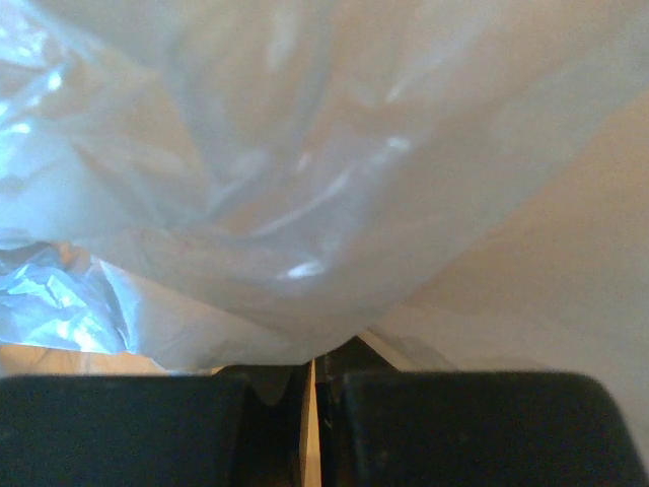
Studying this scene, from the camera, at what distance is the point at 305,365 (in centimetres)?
9.0

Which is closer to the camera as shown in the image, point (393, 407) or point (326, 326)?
point (393, 407)

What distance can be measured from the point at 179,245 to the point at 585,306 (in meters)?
0.112

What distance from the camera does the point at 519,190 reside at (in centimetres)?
11.0

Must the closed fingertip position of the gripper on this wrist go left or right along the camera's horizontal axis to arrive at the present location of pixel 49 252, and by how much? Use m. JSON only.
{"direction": "left", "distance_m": 0.075}

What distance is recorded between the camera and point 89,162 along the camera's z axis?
4.47 inches

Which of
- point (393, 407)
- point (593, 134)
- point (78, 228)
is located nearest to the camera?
point (393, 407)

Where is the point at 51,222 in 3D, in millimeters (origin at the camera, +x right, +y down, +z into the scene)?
(-76, -6, 121)

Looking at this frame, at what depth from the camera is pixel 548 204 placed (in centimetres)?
11.1

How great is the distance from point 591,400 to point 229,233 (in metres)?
0.097

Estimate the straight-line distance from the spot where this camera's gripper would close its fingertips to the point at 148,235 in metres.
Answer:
0.057

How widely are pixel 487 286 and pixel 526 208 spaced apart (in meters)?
0.024

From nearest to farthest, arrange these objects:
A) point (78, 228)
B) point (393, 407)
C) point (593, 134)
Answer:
point (393, 407) → point (593, 134) → point (78, 228)

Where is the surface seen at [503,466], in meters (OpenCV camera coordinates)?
(0.012, 0.015, 0.030)

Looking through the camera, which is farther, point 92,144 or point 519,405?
point 92,144

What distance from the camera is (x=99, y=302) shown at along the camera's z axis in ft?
0.406

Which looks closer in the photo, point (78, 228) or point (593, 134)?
point (593, 134)

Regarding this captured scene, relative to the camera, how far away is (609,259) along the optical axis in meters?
0.115

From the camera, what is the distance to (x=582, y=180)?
0.347ft

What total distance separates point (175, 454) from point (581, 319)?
0.399ft

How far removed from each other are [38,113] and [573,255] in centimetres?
14.4

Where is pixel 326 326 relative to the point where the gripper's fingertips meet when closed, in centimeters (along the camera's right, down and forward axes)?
(0.5, 0.1, -3.9)

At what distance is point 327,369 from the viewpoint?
8.3cm

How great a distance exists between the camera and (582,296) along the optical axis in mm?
119

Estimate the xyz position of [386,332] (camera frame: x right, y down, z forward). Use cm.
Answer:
(1.8, 2.6, 12.6)

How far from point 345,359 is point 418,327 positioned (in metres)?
0.046
